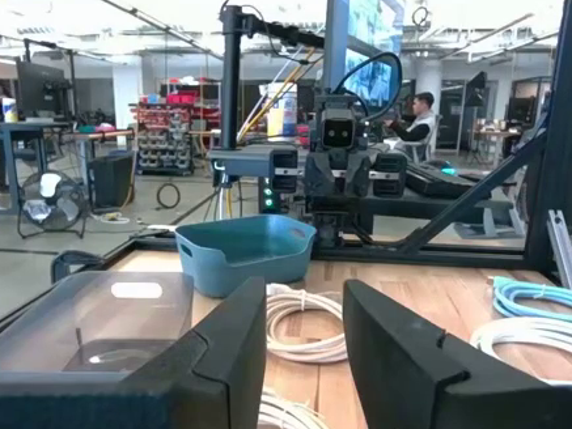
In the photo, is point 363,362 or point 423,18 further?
point 423,18

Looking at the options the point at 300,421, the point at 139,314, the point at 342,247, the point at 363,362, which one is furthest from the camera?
the point at 342,247

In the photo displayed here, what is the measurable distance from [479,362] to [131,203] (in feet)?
13.201

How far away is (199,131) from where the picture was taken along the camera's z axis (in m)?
4.653

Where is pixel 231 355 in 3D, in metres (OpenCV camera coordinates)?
(-0.009, 0.022, 0.067)

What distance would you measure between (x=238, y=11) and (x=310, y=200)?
61.2 centimetres

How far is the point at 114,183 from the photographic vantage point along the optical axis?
3581 millimetres

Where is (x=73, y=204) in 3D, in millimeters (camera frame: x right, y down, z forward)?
(-1700, -78, 3310)

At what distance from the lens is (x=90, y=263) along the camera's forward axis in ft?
2.079

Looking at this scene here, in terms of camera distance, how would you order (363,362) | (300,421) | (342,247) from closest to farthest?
(363,362)
(300,421)
(342,247)

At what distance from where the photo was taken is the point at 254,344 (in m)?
0.082

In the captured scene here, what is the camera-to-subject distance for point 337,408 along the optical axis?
1.205ft

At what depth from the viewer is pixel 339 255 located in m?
0.746

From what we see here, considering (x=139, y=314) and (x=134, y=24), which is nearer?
(x=139, y=314)

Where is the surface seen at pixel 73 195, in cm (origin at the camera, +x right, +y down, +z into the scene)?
(-171.1, -15.3, 333.3)

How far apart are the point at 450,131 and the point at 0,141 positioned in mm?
4191

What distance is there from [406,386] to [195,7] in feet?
16.468

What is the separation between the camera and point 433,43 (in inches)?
168.26

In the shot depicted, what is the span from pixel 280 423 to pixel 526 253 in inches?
22.81

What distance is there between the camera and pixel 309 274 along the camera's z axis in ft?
2.253

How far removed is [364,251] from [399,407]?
26.94 inches

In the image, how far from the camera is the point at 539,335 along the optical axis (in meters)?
0.486
